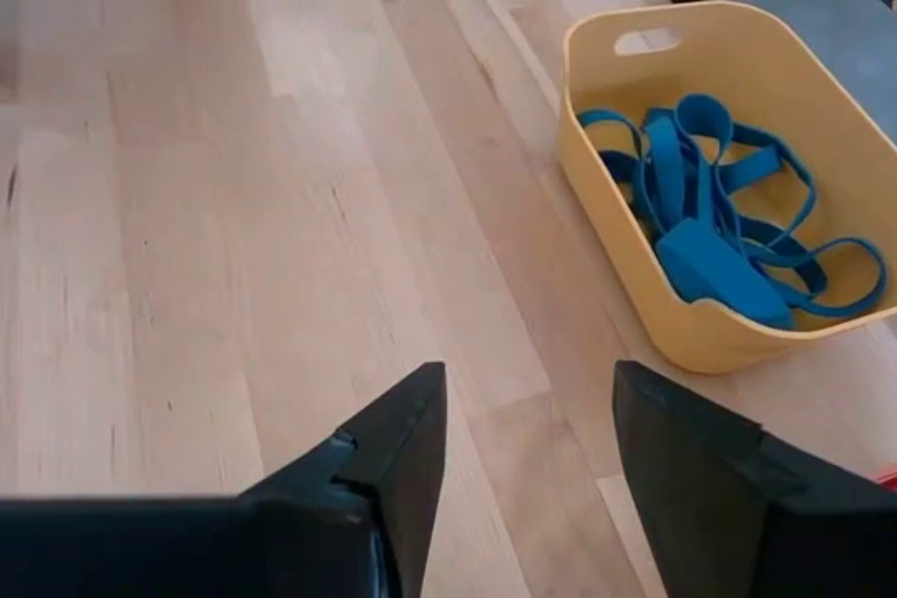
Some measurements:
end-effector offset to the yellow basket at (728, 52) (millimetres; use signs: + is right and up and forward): 143, 80, 265
